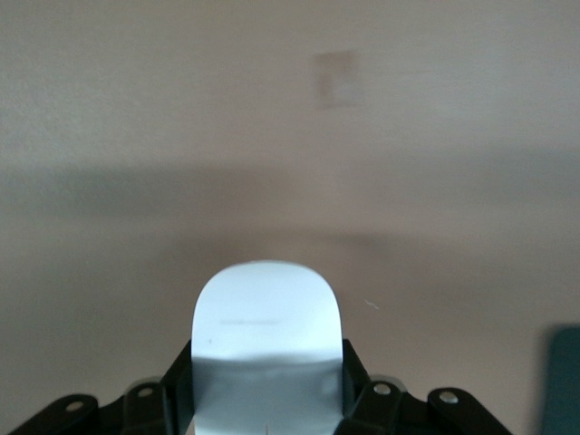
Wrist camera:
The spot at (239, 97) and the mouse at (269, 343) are 13.1 centimetres apart.
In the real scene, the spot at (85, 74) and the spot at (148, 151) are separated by 5.2 centimetres, point to point.
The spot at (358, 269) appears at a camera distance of 21.4 centimetres.
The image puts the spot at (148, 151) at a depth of 20.0 centimetres.
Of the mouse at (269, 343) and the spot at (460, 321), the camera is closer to the mouse at (269, 343).
